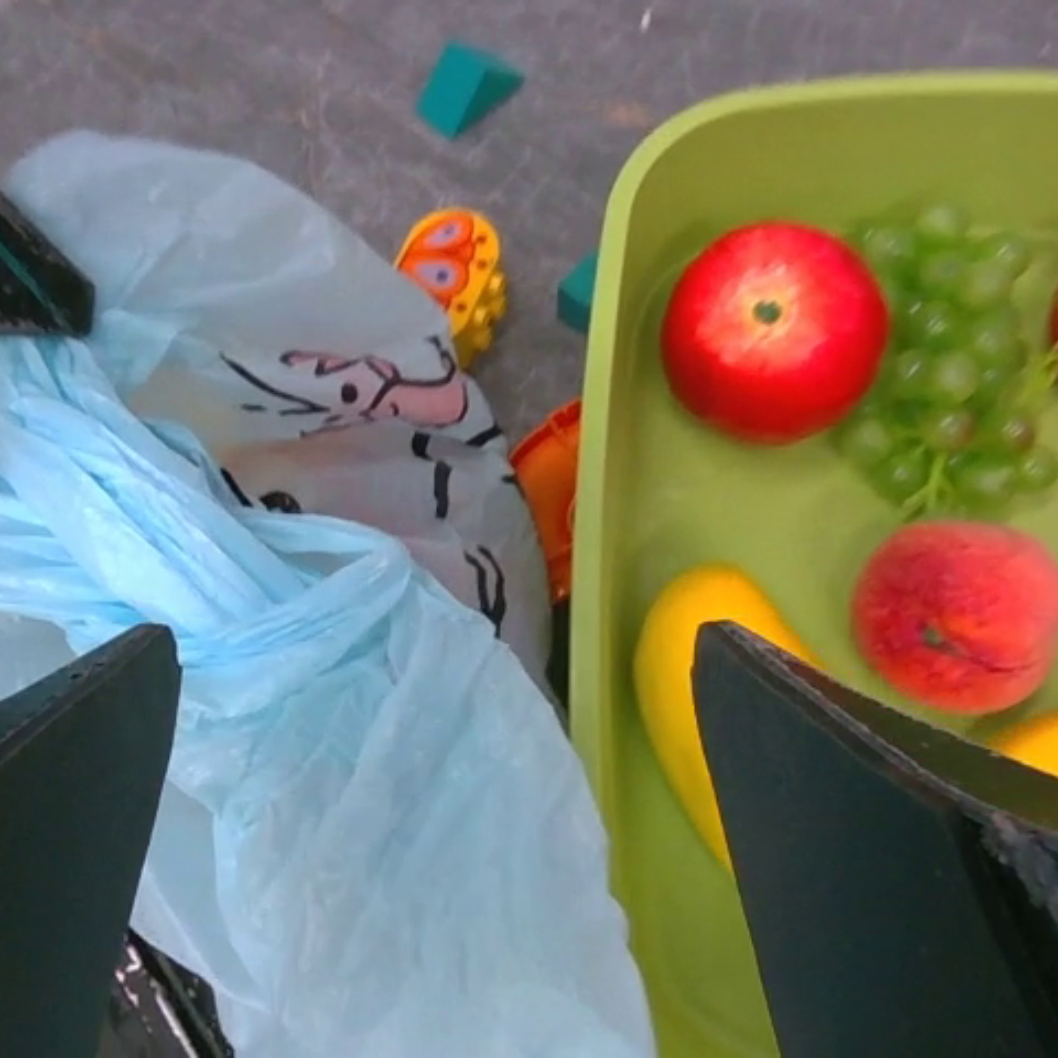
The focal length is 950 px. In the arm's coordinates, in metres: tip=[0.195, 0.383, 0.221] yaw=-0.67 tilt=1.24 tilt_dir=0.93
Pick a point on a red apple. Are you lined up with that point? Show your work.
Red apple: at (772, 329)
Going straight down, the gripper lands at: (451, 684)
Error right in the picture ~ 0.098 m
Error up in the picture ~ 0.134 m
Picture right, in the arm's axes = (cos(yaw), sin(yaw)) = (cos(-0.67), sin(-0.67)) = (0.784, -0.621)
Picture up, in the arm's axes = (-sin(yaw), cos(yaw)) = (0.621, 0.784)
Move = error right * picture right + error up * picture up = 0.098 * (0.784, -0.621) + 0.134 * (0.621, 0.784) = (0.160, 0.044) m
Target = tip + move = (0.195, 0.383) + (0.160, 0.044) = (0.355, 0.427) m
Length of the move = sqrt(0.160**2 + 0.044**2) = 0.166 m
Lined up (within 0.02 m)? 0.166 >= 0.02, so no
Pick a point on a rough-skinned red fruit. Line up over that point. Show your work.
Rough-skinned red fruit: at (957, 616)
Going straight down, the gripper lands at: (451, 684)
Error right in the picture ~ 0.146 m
Error up in the picture ~ 0.041 m
Picture right, in the arm's axes = (cos(yaw), sin(yaw)) = (cos(-0.67), sin(-0.67)) = (0.784, -0.621)
Picture up, in the arm's axes = (-sin(yaw), cos(yaw)) = (0.621, 0.784)
Move = error right * picture right + error up * picture up = 0.146 * (0.784, -0.621) + 0.041 * (0.621, 0.784) = (0.140, -0.059) m
Target = tip + move = (0.195, 0.383) + (0.140, -0.059) = (0.335, 0.324) m
Length of the move = sqrt(0.140**2 + (-0.059)**2) = 0.152 m
Lined up before moving (within 0.02 m)? 0.152 >= 0.02, so no
